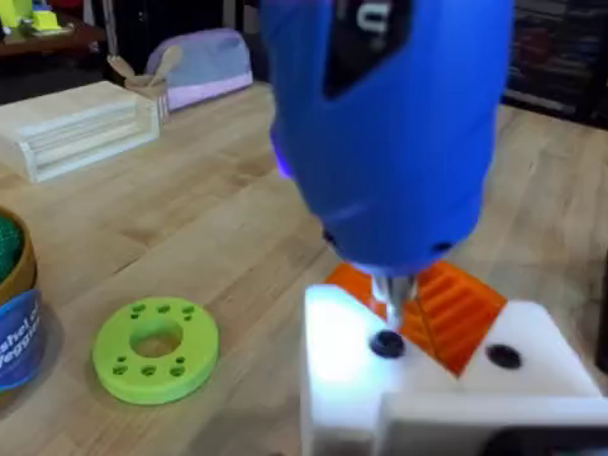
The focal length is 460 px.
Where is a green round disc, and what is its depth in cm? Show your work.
Position in the image: (146, 380)
Opposite edges: (93, 351), (217, 351)
Size in the image = 217 - 93 = 124 px
True size: about 8.6 cm
Depth = focal length * true size / size in the image = 460 * 8.6 / 124 = 31.9 cm
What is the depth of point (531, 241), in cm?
50.9
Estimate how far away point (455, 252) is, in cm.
48.1
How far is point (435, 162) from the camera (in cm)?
8.2
